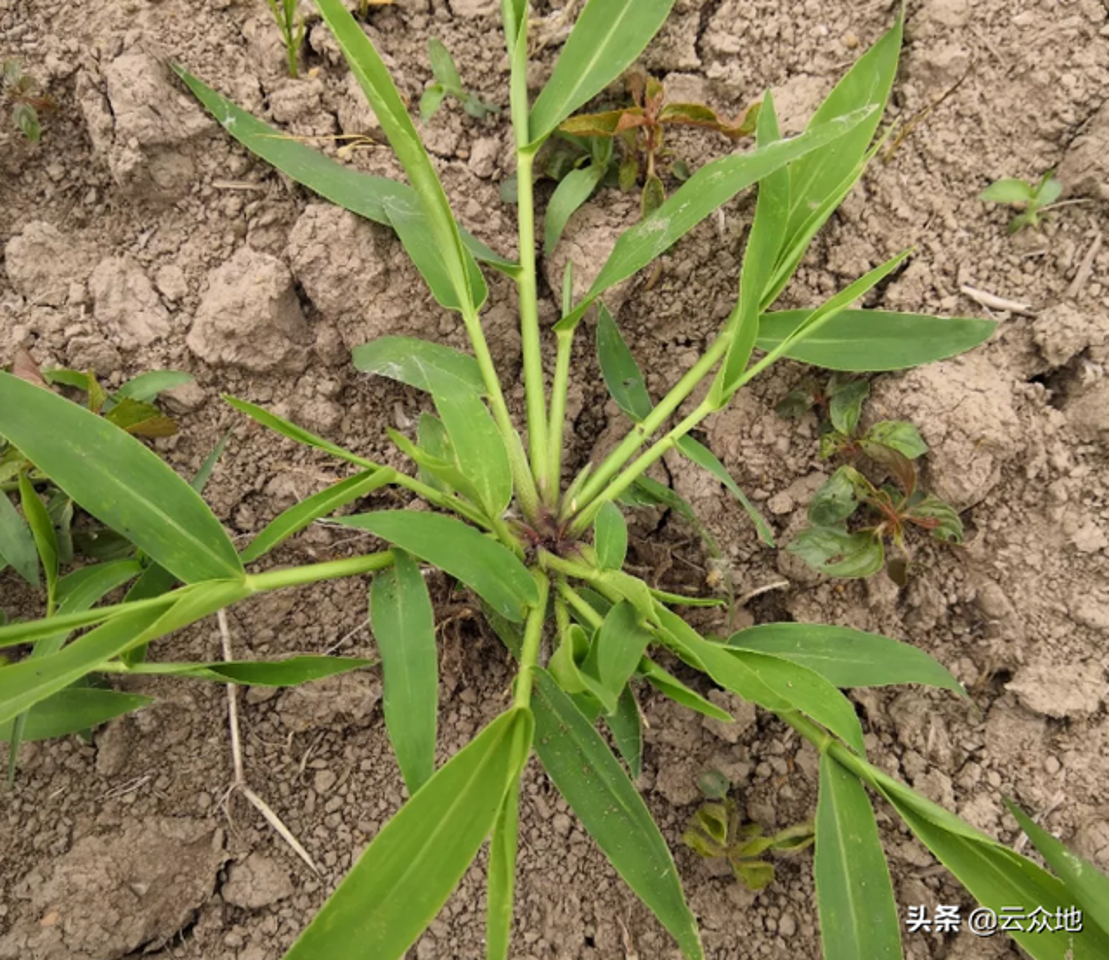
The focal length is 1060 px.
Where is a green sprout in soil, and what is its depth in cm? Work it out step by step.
Pixel: (865, 492)
Opposite edges: (832, 375), (898, 584)
Apparent span = sqrt((898 - 832)^2 + (584 - 375)^2) = 219 px
Real span: about 5.3 cm
Depth = focal length * real span / apparent span = 1060 * 5.3 / 219 = 25.7 cm
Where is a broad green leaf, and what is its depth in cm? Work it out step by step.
Pixel: (340, 182)
Opposite edges: (170, 64), (513, 272)
Apparent span = sqrt((513 - 170)^2 + (272 - 64)^2) = 401 px
Real span: about 10.1 cm
Depth = focal length * real span / apparent span = 1060 * 10.1 / 401 = 26.7 cm
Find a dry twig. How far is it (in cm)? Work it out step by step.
Pixel: (238, 756)
Opposite edges: (217, 614), (317, 874)
Apparent span = sqrt((317 - 217)^2 + (874 - 614)^2) = 279 px
Real span: about 6.9 cm
Depth = focal length * real span / apparent span = 1060 * 6.9 / 279 = 26.2 cm
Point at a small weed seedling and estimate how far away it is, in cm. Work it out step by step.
Pixel: (638, 151)
Opposite edges: (510, 201), (758, 104)
Apparent span = sqrt((758 - 510)^2 + (201 - 104)^2) = 266 px
Real span: about 6.9 cm
Depth = focal length * real span / apparent span = 1060 * 6.9 / 266 = 27.5 cm
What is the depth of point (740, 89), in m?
0.281
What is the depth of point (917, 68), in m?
0.273
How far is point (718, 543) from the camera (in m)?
0.275
